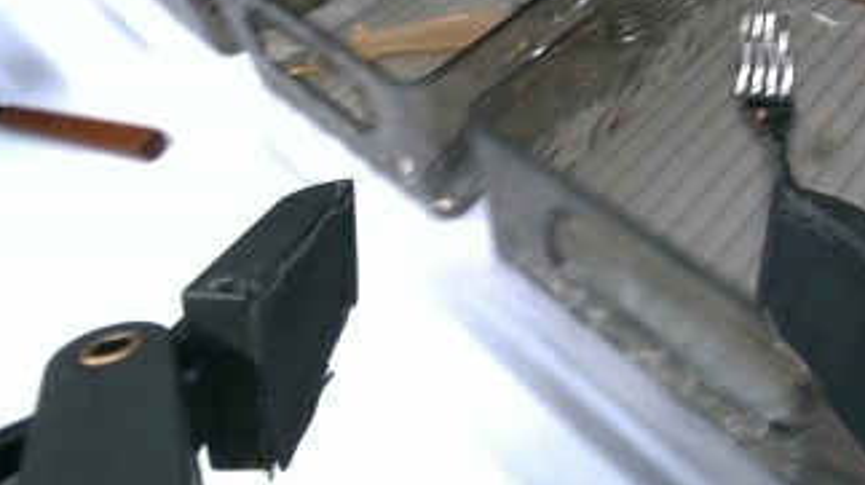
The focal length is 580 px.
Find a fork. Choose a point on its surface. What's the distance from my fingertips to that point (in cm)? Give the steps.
Where the fingertips would meet: pixel (546, 205), depth ≈ 11.2 cm
Fork: pixel (764, 71), depth ≈ 27.9 cm
Ahead = object depth - fingertip depth = 27.9 - 11.2 = 16.7 cm
Right of the fingertips ≈ 11.8 cm
Down from the fingertips ≈ -5.5 cm
Straight-line distance = √(ahead² + right² + down²) = √(16.7² + 11.8² + (-5.5)²) = 21.2 cm
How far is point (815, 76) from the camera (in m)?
0.275
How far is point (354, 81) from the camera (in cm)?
21.1
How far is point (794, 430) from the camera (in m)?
0.147
